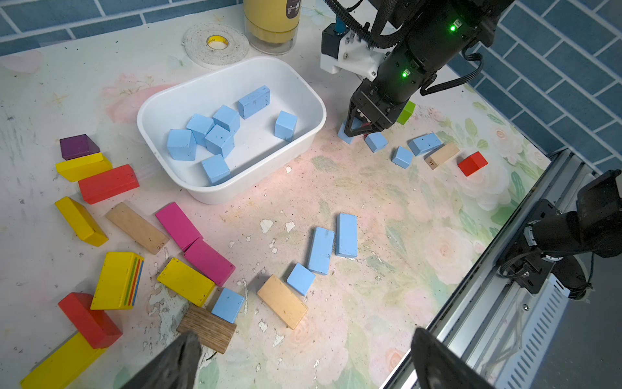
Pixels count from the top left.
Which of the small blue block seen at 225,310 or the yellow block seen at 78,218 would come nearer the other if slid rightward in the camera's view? the yellow block
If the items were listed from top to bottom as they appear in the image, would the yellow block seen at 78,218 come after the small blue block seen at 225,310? no
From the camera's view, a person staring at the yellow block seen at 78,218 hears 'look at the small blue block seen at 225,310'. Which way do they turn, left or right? right
